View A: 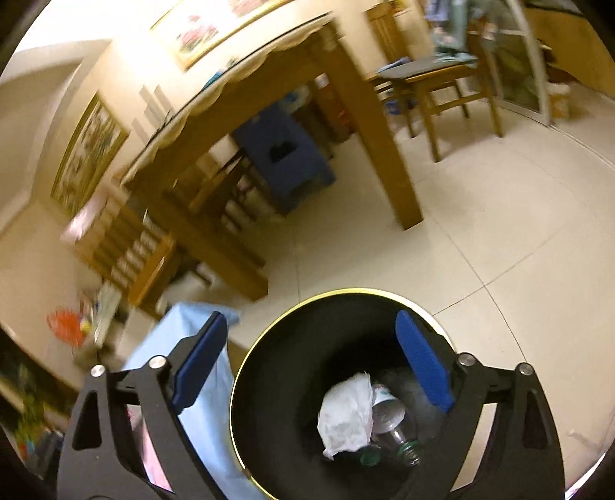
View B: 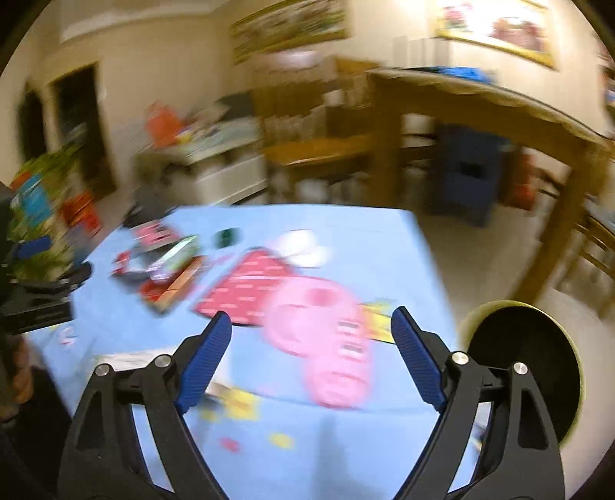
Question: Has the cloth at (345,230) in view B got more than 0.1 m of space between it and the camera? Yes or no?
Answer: yes

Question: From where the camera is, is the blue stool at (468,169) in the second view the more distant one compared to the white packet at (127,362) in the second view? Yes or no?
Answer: yes

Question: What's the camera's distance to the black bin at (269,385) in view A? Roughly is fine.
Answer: approximately 0.27 m

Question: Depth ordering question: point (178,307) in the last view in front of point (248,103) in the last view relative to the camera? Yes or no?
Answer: yes

